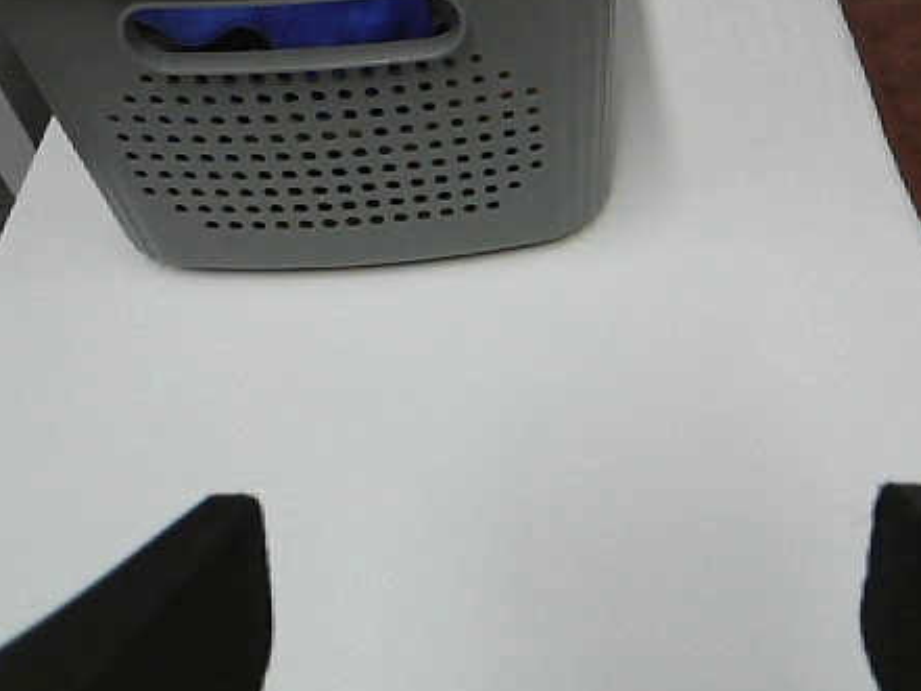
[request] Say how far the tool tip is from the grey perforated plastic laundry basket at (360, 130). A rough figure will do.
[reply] 313 mm
